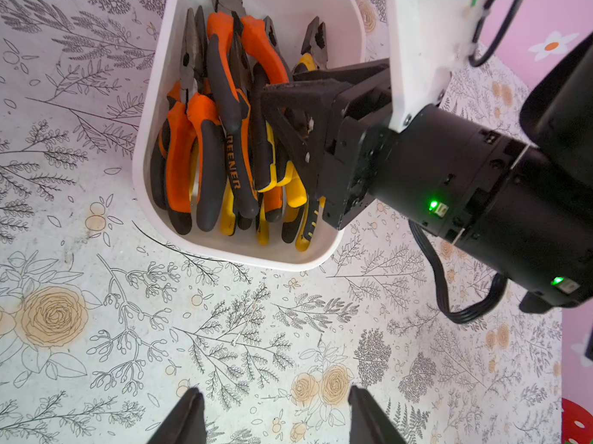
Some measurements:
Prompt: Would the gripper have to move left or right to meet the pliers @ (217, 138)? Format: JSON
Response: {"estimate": "left"}

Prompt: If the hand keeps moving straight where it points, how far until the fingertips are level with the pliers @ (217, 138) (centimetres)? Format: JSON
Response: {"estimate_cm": 13.8}

